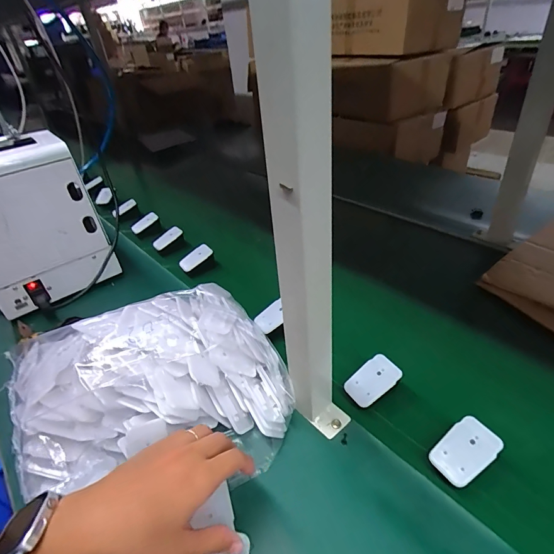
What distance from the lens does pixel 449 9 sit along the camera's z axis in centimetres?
130.3

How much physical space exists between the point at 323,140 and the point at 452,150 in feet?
5.86

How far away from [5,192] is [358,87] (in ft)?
3.74

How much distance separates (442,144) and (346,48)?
2.079 feet

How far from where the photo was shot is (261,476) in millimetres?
399

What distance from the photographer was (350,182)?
1.33m

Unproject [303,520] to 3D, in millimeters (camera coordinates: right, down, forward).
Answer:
(26, 245, 364)

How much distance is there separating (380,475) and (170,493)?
0.23m

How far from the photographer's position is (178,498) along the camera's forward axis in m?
0.28

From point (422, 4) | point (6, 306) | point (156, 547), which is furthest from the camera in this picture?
point (422, 4)

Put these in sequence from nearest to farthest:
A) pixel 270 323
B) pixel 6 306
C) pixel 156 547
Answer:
pixel 156 547
pixel 270 323
pixel 6 306

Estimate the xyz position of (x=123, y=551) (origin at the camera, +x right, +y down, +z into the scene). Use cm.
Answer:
(-11.1, 19.9, 26.3)

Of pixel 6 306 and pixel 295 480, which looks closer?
pixel 295 480

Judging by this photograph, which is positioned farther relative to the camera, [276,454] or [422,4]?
[422,4]

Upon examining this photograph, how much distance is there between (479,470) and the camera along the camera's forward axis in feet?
1.19

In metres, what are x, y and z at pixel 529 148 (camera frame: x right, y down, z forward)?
(0.444, -0.225, 0.637)

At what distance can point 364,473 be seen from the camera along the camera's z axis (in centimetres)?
39.3

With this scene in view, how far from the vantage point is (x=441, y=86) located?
141.4 cm

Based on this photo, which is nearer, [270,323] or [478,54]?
[270,323]

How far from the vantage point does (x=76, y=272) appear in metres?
0.69

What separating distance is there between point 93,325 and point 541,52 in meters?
0.77

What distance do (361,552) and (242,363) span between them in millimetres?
225

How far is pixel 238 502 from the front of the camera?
15.02 inches
